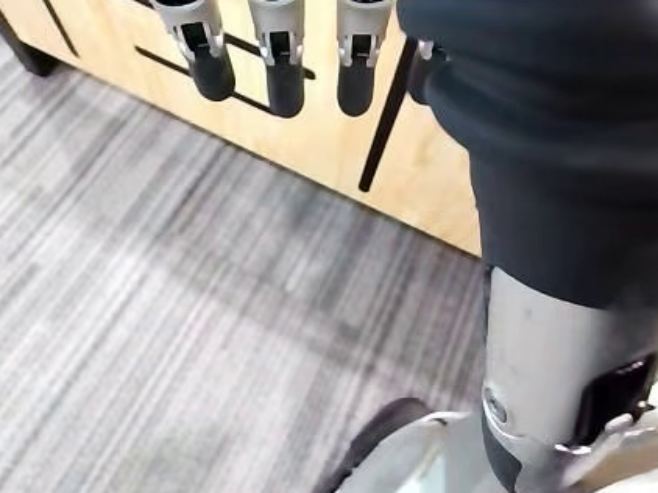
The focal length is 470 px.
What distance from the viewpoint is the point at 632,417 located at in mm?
90

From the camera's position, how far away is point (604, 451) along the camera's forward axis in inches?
3.90

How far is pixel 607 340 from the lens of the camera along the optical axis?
3.00 inches

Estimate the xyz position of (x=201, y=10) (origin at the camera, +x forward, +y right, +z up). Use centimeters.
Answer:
(13.1, -3.6, 6.7)

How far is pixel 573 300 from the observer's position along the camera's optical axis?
2.84 inches

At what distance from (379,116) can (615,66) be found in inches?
13.76

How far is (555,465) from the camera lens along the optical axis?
101 mm

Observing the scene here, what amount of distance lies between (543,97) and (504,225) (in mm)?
23

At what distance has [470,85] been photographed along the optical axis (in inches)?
2.51

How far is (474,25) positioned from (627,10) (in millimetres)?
16

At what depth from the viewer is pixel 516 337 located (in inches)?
3.34

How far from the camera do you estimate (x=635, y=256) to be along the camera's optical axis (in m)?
0.06

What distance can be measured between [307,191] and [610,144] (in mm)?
505

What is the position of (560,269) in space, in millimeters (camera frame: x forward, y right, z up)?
(69, 34, -3)

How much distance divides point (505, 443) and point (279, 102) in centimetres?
14.0

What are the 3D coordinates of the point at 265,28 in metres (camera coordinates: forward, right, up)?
(0.147, -0.020, 0.069)

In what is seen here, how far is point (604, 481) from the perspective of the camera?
112 millimetres
